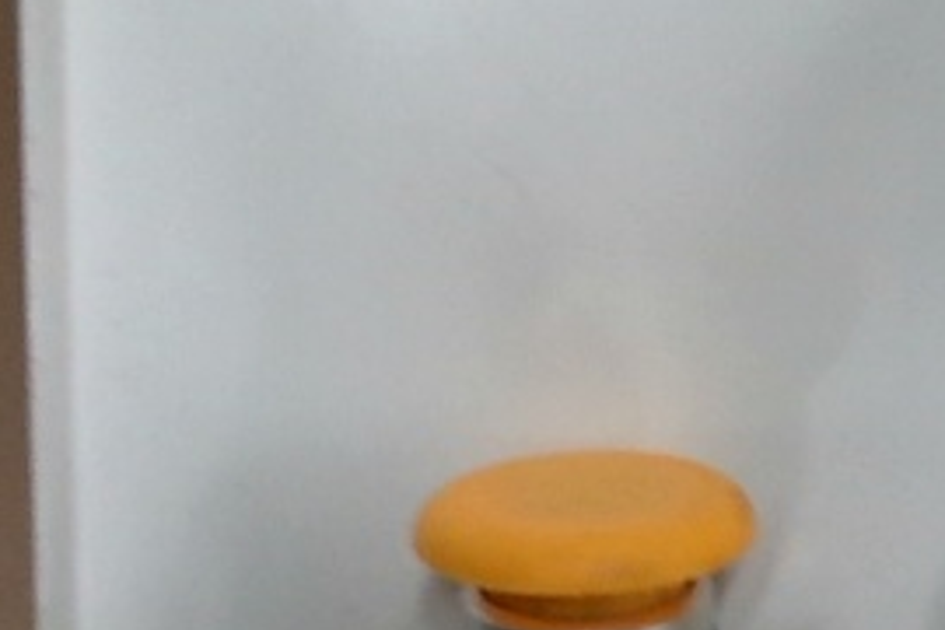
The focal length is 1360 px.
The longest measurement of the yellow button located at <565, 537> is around 4.9 cm.
